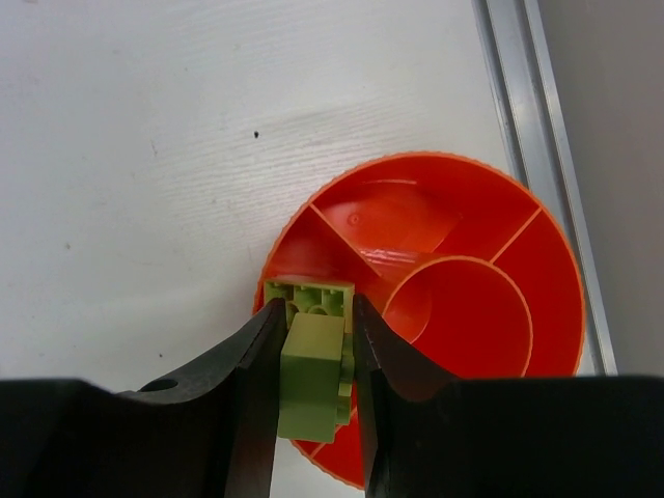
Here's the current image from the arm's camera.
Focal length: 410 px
- Any idea how far the orange bowl at [384, 218] is from the spot at [358, 485]? A rough figure will do.
- 14 cm
- What's the depth to the pale green lego at [312, 379]? A rough figure will do.
- 13 cm
- What distance separates the orange bowl at [384, 218] from the camera? A rough figure will do.
- 25 cm
- How far does the camera sit from the spot at [358, 80]? A rough figure will do.
- 26 cm
- How far away does the spot at [358, 485] sit from the point where this was shot? A rough figure will do.
- 17 cm
- Distance of the metal rail at [540, 156] relative to the pale green lego at [312, 379]? A rough figure will do.
- 26 cm
- Depth to the metal rail at [540, 156], please. A rough figure will do.
- 30 cm
- the camera and the spot at [317, 269] more than 13 cm apart? Return a boolean.
- True
